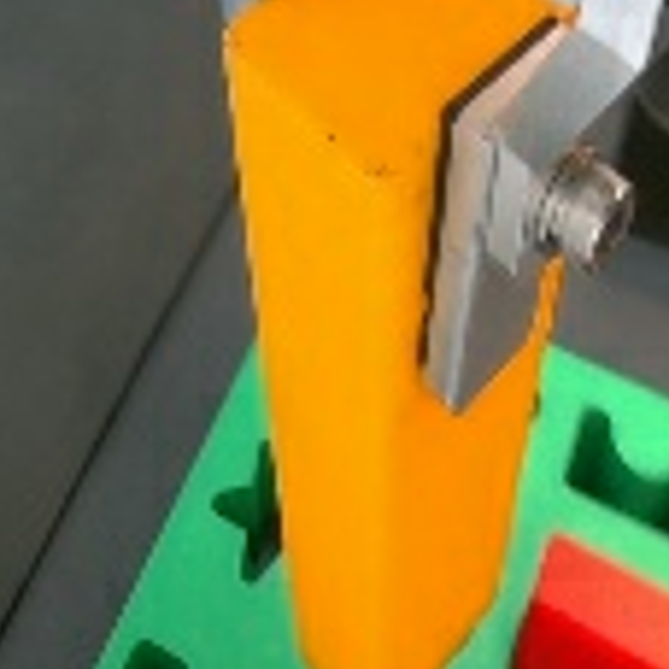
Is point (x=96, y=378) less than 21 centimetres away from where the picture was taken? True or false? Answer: false
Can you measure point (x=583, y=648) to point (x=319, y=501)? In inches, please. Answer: 7.5
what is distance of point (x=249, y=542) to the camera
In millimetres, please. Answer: 436
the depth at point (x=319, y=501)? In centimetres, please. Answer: 17.9
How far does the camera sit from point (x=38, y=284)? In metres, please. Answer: 0.468
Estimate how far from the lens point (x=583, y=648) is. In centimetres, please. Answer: 33.3
